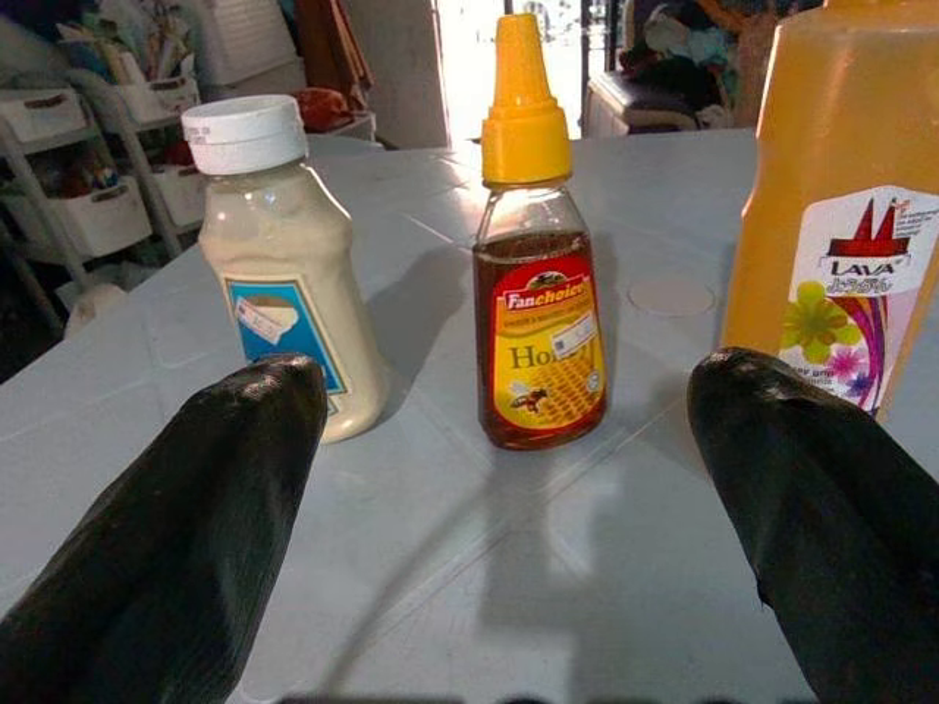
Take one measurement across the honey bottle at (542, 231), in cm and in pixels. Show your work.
True size ≈ 4.1 cm
Endpoints: (477, 234), (587, 229)
Size in pixels = √((587 - 477)² + (234 - 229)²) = 110 px
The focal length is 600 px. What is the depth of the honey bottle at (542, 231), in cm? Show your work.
Depth = focal length × true size / size in pixels = 600 × 4.1 / 110 = 22.4 cm
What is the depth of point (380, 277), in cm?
42.4
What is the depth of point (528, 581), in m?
0.204
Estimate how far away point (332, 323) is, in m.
0.243
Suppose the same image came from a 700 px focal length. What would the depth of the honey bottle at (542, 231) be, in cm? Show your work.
Depth = focal length × true size / size in pixels = 700 × 4.1 / 110 = 26.1 cm
